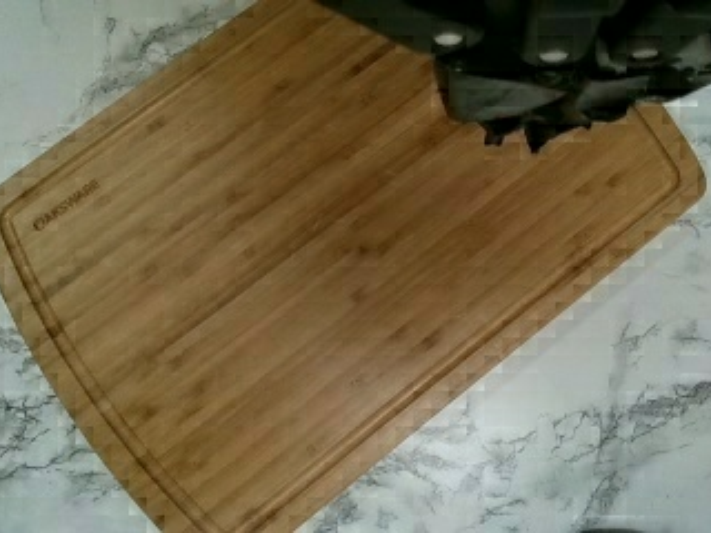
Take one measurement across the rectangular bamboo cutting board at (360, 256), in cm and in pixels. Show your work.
Actual span: about 29.7 cm
Edges: (194, 46), (466, 390)
Span in pixels = sqrt((466 - 194)^2 + (390 - 46)^2) = 439 px
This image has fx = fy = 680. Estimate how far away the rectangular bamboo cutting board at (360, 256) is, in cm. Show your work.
Depth = focal length * actual span / span in pixels = 680 * 29.7 / 439 = 46.0 cm
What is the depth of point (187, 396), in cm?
43.0
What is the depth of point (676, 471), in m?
0.431
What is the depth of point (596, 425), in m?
0.435
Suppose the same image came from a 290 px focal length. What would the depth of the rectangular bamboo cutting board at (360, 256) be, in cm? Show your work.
Depth = focal length * actual span / span in pixels = 290 * 29.7 / 439 = 19.6 cm
